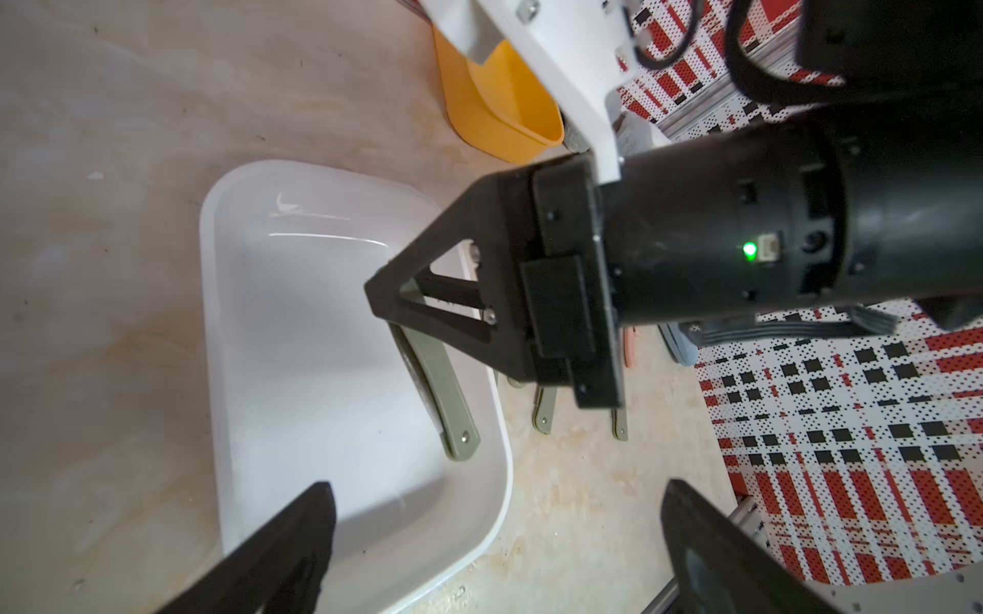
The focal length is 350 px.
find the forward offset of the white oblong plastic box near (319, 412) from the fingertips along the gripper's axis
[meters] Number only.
0.117
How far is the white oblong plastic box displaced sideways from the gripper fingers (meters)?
0.121 to the left
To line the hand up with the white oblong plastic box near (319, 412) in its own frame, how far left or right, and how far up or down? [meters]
0.121 to the left, then 0.082 down
